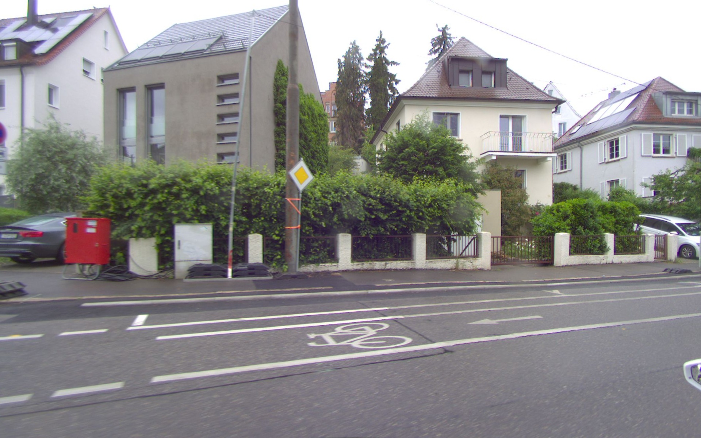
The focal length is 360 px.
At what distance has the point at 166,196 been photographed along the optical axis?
28.1ft

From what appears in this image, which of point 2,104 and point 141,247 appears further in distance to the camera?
point 2,104

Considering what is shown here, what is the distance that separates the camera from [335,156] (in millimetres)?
28680

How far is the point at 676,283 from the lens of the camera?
921 centimetres

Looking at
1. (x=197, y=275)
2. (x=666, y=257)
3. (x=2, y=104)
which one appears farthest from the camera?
(x=2, y=104)

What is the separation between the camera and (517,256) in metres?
15.6

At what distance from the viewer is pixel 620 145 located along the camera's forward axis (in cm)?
2645

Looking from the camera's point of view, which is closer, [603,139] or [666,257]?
[666,257]

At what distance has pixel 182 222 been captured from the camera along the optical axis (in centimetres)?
822

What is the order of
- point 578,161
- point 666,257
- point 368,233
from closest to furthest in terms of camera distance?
1. point 368,233
2. point 666,257
3. point 578,161

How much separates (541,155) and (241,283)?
60.3 ft

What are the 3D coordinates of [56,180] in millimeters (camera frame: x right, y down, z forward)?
(-9887, -1334, 11989)

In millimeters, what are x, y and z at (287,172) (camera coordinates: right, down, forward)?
(-1650, -1176, 8973)

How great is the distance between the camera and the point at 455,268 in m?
11.2

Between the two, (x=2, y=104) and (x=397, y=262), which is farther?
(x=2, y=104)

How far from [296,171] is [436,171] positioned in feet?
22.5

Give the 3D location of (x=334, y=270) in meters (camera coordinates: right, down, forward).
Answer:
(-0.51, 1.29, 9.86)

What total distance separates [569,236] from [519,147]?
28.3ft

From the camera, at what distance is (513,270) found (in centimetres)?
1128

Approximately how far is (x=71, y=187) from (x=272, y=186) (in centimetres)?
786

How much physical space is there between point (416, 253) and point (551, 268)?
4690 mm

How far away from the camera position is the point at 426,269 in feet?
35.6

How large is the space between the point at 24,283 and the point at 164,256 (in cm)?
251
